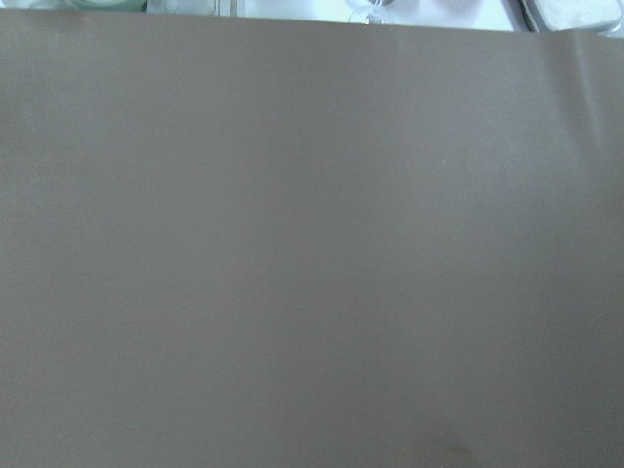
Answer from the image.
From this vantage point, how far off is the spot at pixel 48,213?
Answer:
47.5 cm
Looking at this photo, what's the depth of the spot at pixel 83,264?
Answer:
46.5 cm
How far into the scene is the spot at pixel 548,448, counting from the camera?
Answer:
46.1 cm
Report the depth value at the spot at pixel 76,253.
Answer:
46.7 cm
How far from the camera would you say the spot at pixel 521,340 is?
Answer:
48.7 cm
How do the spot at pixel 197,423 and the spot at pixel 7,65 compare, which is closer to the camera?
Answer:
the spot at pixel 197,423
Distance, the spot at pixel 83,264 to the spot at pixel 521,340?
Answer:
46.7 cm
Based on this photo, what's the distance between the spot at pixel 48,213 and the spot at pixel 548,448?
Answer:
57.2 cm
